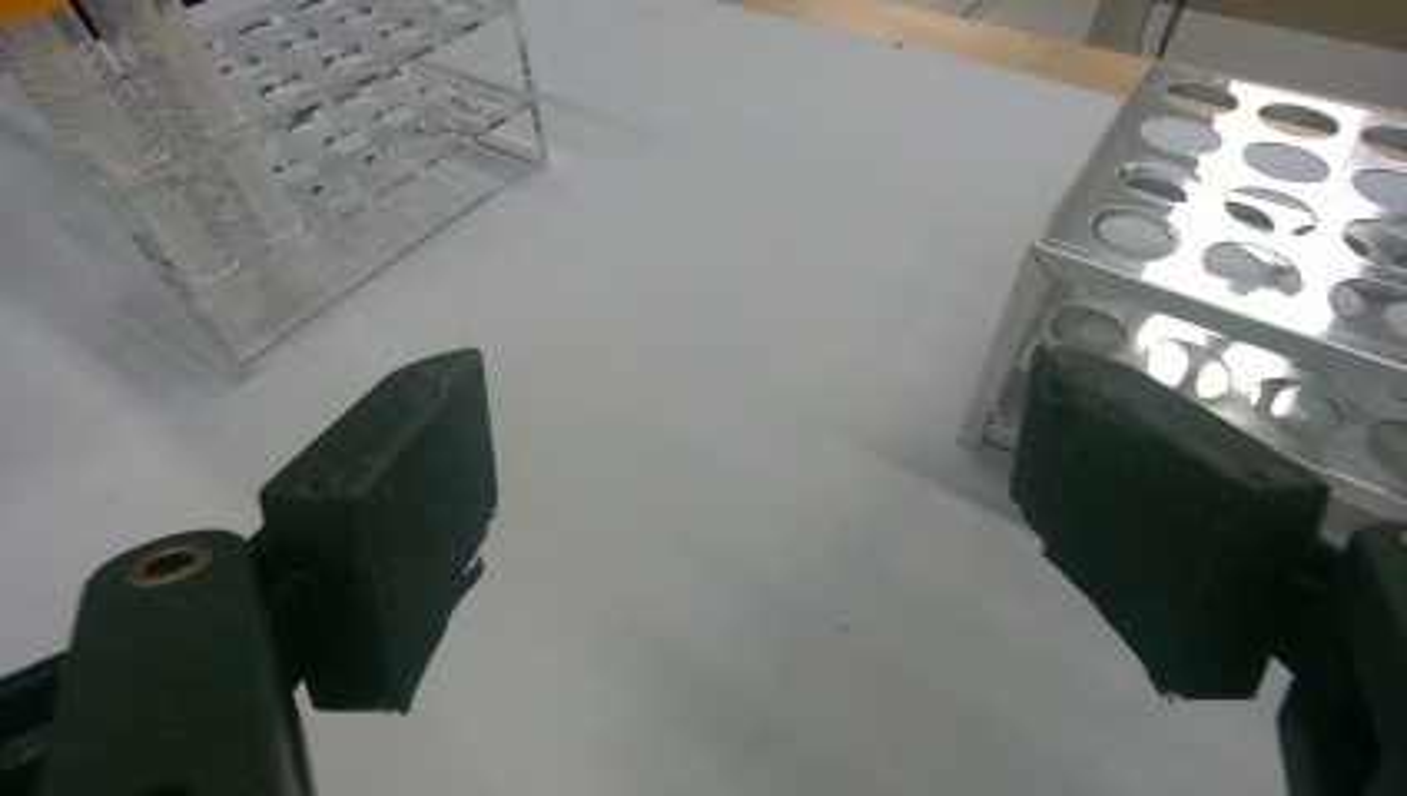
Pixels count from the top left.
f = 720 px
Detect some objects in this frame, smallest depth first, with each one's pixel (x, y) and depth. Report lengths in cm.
- metal test tube rack: [1242, 247]; 15.5 cm
- clear plastic test tube: [44, 44]; 17.3 cm
- clear plastic test tube: [157, 44]; 19.1 cm
- clear acrylic tube rack: [270, 160]; 22.4 cm

